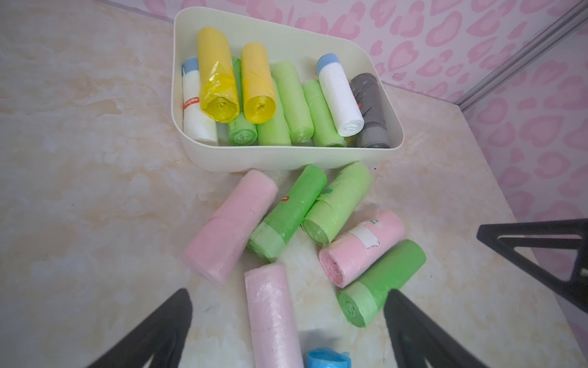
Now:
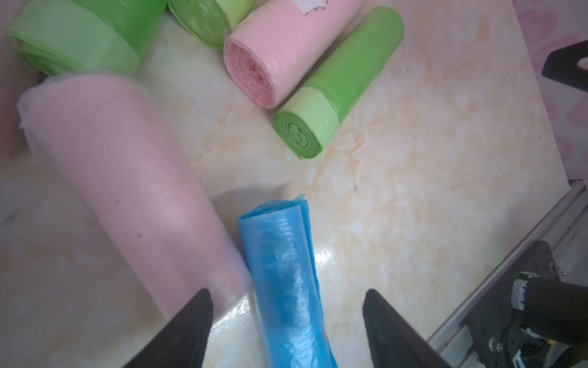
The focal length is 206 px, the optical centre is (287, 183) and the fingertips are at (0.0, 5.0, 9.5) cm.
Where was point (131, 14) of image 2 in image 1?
[288, 229]
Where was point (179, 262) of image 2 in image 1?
out of view
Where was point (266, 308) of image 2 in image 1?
out of view
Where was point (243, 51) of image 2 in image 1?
[331, 257]
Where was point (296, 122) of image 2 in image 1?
[352, 303]
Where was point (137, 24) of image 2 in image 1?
[288, 233]
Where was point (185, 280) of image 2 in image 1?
out of view
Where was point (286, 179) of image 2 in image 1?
[337, 334]
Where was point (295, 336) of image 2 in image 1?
out of view
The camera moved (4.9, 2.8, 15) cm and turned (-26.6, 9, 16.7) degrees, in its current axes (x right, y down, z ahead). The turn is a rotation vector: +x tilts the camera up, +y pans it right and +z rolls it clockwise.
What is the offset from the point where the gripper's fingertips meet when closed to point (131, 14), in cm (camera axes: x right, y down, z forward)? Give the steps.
Same point in image 1: (288, 229)
Lens distortion: small
With the camera's turn undone = (288, 229) rotated by (26.6, -9, -16.7) degrees = (254, 135)
Shift in x = 254 - 131 = 123 px
Pixels from centre = 254 - 287 = -33 px
Depth = (focal length · move right - pixels from centre · move ahead) / shift = (206 · 4.9 - (-33) · 15) / 123 = (1009.4 - (-495)) / 123 = 1504.4 / 123 = 12.2 cm
Right of the camera ≈ -9.3 cm
Down from the camera ≈ -9.4 cm
Offset = (right, down, depth) - fingertips = (-9.3, -9.4, 12.2) - (0.0, 5.0, 9.5) = (-9.3, -14.4, 2.7) cm
Between the fingers? no
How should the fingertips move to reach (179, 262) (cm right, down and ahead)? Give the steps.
Same point in image 1: out of view, so can't triangulate
Estimated depth ≈ 10.1 cm
Right of the camera ≈ -5.3 cm
Down from the camera ≈ 3.6 cm
Offset = (right, down, depth) - fingertips = (-5.3, 3.6, 10.1) - (0.0, 5.0, 9.5) = (-5.3, -1.4, 0.6) cm
Between the fingers? no
